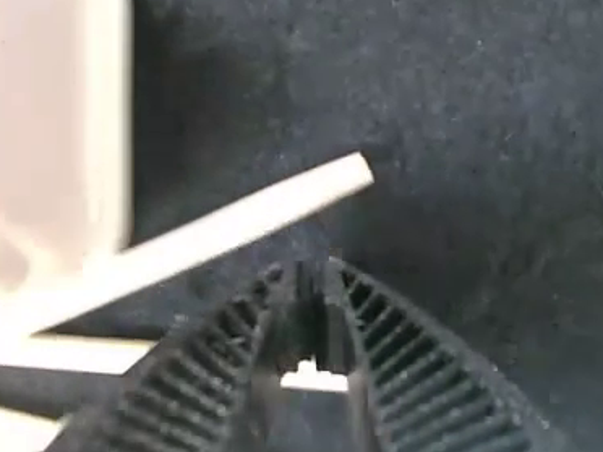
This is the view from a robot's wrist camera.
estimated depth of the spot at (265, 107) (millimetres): 128
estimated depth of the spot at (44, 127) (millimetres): 126
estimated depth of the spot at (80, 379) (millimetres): 149
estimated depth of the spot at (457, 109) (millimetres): 122
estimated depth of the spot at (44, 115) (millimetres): 126
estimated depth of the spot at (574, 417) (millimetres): 127
